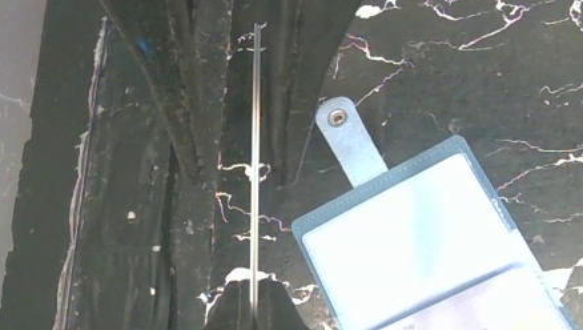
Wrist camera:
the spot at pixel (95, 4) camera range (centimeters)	42.8
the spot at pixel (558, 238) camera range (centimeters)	28.9
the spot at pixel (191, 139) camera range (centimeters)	12.9
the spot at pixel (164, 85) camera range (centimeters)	11.6
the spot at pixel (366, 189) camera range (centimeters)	31.7
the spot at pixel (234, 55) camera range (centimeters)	38.0
